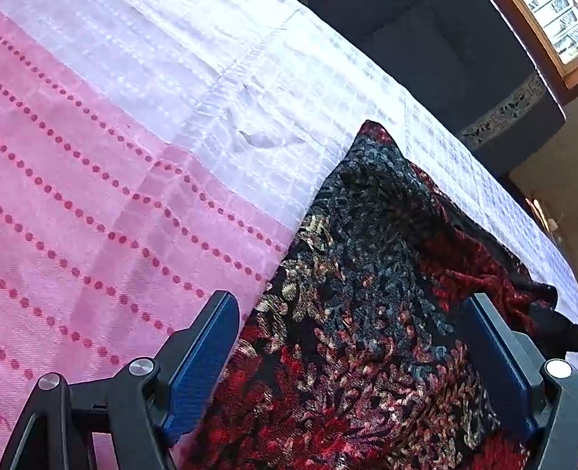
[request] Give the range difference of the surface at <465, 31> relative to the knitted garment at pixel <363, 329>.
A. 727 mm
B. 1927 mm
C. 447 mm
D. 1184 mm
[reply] A
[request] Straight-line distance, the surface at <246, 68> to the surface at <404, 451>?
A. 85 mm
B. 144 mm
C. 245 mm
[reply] C
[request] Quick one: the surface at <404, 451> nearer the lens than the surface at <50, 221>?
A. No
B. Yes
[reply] A
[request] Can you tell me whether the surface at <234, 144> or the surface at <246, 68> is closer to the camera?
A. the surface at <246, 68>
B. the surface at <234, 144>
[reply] B
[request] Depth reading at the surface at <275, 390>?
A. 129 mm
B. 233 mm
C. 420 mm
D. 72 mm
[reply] A
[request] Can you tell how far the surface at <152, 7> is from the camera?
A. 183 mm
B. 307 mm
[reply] A
